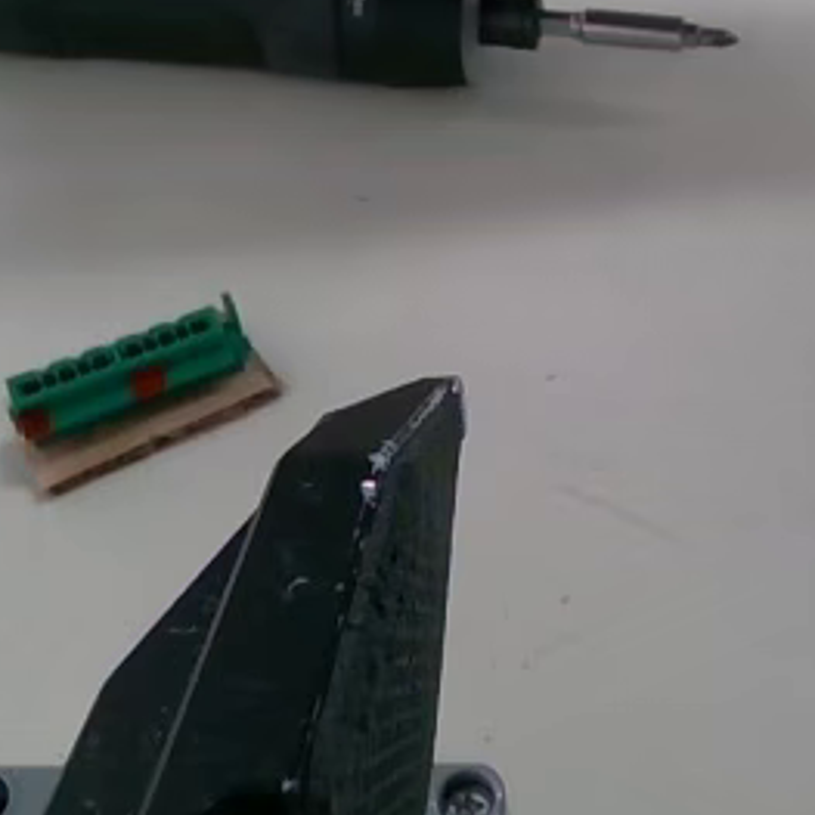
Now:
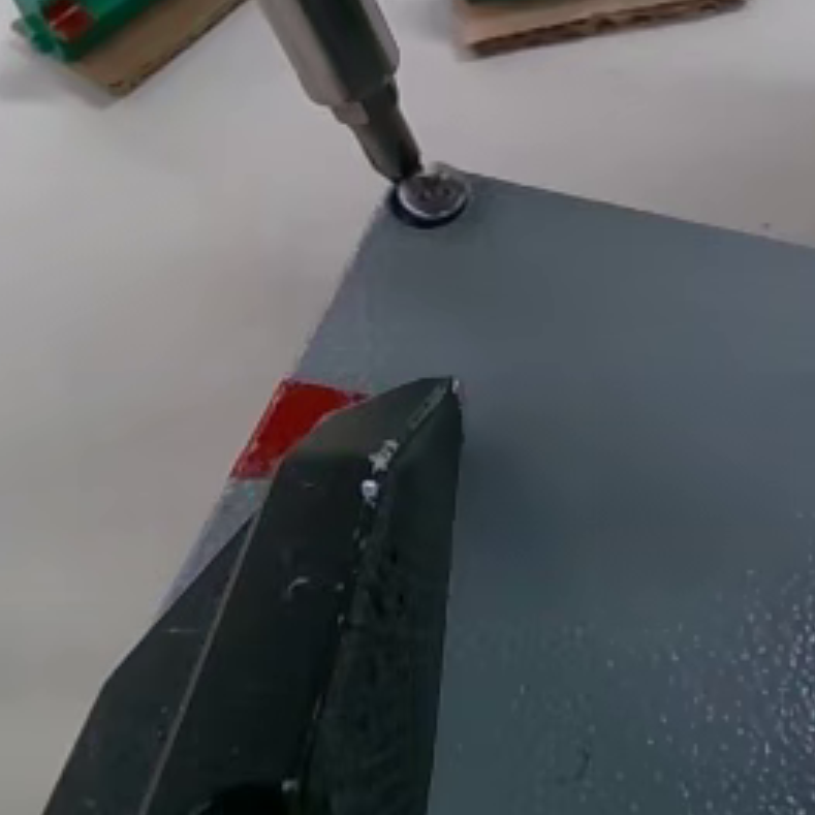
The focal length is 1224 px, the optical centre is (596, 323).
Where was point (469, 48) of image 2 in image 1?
[45, 491]
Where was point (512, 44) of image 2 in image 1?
[83, 479]
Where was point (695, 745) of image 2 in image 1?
out of view
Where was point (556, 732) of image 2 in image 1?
out of view
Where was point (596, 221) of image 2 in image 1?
hidden
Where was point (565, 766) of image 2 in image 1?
out of view
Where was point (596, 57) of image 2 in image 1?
[160, 474]
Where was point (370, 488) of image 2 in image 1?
on the gripper
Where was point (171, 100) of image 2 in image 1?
out of view
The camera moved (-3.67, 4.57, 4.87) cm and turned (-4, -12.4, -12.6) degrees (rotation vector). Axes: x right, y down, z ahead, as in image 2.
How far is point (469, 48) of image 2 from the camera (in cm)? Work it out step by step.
Match in image 1: (45, 491)
Lens distortion: small
Without the rotation = (45, 491) rotated by (4, 12.4, 12.6) degrees = (327, 309)
Disparity in y = 309 − 48 = 261 px
Pixels from centre = 309 − 323 = -14 px
Depth = (focal length × move down − pixels from centre × move ahead) ÷ disparity = (1224 × 4.57 − (-14) × 4.87) ÷ 261 = (5593.68 − (-68.18)) ÷ 261 = 5661.86 ÷ 261 = 21.7 cm
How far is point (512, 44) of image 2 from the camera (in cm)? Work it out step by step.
Match in image 1: (83, 479)
Lens distortion: small
Without the rotation = (83, 479) rotated by (4, 12.4, 12.6) degrees = (361, 306)
Disparity in y = 306 − 44 = 262 px
Pixels from centre = 306 − 323 = -17 px
Depth = (focal length × move down − pixels from centre × move ahead) ÷ disparity = (1224 × 4.57 − (-17) × 4.87) ÷ 262 = (5593.68 − (-82.79)) ÷ 262 = 5676.47 ÷ 262 = 21.7 cm
